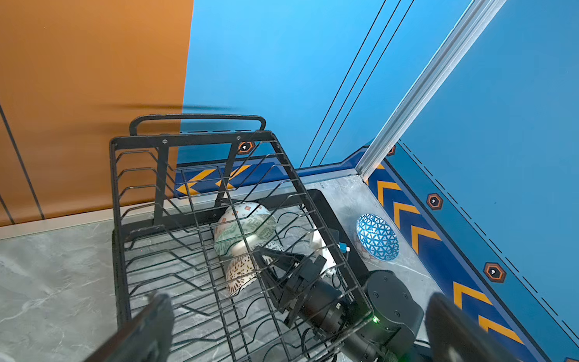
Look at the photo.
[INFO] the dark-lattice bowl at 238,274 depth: 415mm
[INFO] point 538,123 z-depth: 502mm
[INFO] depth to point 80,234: 460mm
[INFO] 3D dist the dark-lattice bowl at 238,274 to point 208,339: 107mm
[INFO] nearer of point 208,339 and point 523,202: point 208,339
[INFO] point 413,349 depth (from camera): 323mm
